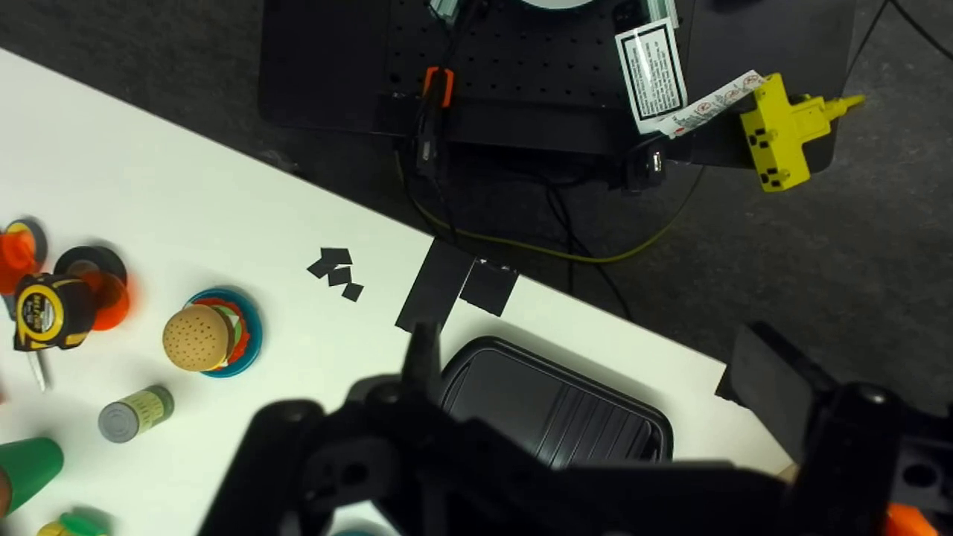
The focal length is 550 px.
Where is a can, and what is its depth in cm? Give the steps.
Location: (134, 414)
Edge pixels: (128, 396), (143, 432)
Size in the image = sqrt((143 - 128)^2 + (432 - 396)^2) = 39 px
Physical size: about 4.1 cm
Distance from the camera = focal length * physical size / size in the image = 550 * 4.1 / 39 = 57.8 cm
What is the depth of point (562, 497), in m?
0.08
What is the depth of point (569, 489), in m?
0.08
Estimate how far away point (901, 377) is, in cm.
138.9
